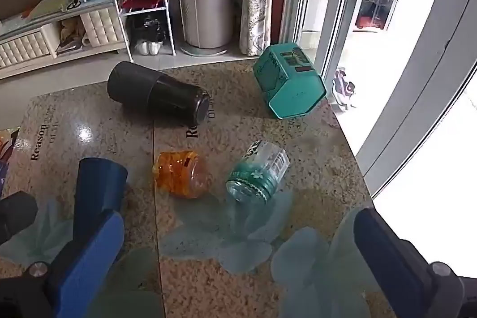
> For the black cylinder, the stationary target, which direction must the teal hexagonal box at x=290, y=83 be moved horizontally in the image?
left
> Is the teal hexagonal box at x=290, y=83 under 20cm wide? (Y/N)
Y
